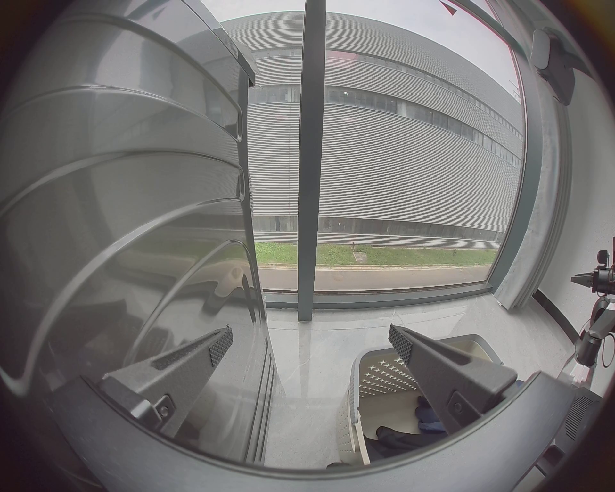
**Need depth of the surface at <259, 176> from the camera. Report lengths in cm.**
Around 60.7 centimetres.

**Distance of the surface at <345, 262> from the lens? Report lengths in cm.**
Around 81.5 centimetres.

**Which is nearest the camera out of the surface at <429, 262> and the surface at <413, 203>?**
The surface at <413, 203>.

